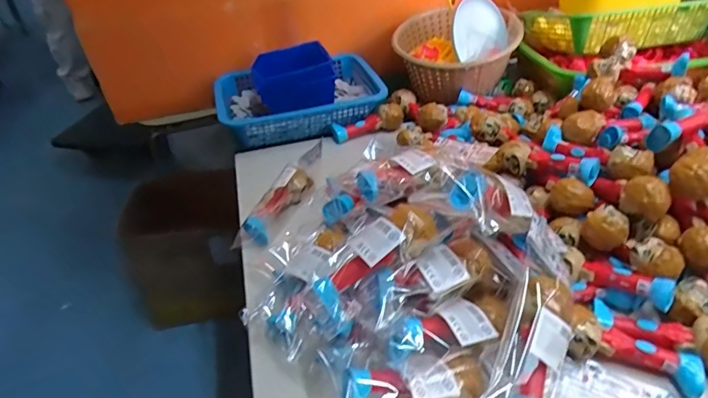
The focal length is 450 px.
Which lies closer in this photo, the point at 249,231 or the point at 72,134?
the point at 249,231

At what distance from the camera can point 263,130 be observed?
0.746 m

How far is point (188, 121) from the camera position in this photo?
155.5 centimetres

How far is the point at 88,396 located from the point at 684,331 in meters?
1.671

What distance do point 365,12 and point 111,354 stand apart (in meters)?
1.294

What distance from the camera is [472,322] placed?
1.301 ft

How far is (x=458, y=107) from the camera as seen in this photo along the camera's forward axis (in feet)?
2.492

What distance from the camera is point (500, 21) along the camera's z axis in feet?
2.765

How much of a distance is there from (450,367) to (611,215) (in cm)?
25.1

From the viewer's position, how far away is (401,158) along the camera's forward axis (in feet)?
1.695

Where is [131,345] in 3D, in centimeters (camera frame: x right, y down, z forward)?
(-70.9, 46.8, 145.0)

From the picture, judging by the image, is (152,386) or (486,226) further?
(152,386)

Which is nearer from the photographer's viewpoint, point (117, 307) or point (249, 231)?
point (249, 231)

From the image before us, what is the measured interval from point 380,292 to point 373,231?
0.176ft

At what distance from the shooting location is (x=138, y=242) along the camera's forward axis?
4.089 feet

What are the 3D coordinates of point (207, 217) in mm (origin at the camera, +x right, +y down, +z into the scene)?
(-443, 56, 1375)

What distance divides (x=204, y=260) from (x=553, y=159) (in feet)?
3.225

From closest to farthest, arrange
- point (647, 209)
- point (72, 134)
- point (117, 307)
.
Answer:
point (647, 209) < point (117, 307) < point (72, 134)

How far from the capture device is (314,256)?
0.486 meters

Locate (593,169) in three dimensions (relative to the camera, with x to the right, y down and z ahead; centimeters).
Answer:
(27.9, -3.4, 52.3)

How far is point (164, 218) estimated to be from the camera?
4.543 feet

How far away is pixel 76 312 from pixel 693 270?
1.582 m

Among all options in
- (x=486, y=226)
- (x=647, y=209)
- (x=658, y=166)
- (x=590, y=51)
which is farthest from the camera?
(x=590, y=51)
